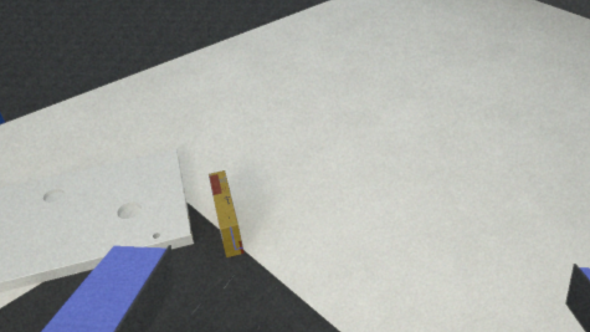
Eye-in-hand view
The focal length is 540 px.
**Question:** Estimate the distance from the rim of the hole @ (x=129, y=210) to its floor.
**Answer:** 0.6 cm

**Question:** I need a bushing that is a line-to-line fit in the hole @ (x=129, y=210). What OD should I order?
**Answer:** 2.2 cm

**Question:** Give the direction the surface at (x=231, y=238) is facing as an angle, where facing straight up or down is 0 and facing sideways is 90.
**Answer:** 90°

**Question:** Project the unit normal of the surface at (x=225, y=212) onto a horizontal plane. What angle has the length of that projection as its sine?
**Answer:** 0°

